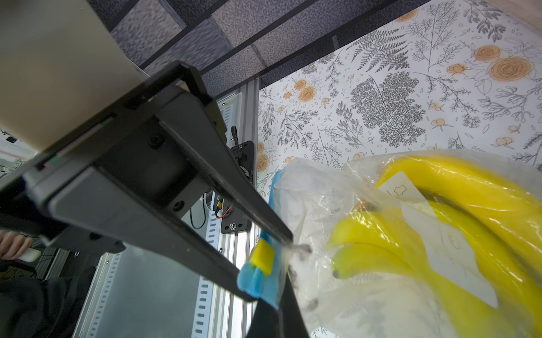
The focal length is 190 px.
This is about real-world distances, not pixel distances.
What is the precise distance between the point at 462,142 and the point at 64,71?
1.230ft

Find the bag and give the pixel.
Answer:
[308,190]

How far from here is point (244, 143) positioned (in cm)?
45.6

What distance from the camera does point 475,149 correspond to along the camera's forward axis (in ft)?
0.799

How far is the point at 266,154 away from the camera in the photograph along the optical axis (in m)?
0.417

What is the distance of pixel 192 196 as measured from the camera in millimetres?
113

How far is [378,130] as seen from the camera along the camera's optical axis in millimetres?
316

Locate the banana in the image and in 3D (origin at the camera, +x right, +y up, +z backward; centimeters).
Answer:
(458, 180), at (20.2, -1.1, -20.8)

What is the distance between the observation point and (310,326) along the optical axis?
9.86 inches

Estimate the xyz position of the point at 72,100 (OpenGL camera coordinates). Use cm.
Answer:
(-7.6, 2.5, -7.2)

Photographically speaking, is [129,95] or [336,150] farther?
[336,150]

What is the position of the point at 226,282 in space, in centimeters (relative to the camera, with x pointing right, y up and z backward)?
(-1.9, -4.2, -7.6)

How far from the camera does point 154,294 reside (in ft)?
1.377

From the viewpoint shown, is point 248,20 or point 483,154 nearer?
point 483,154

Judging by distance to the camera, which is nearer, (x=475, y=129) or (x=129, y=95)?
(x=129, y=95)

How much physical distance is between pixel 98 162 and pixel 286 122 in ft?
1.254

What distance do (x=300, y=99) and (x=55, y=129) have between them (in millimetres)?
412

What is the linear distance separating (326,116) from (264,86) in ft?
0.839

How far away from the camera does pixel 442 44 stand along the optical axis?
1.046ft
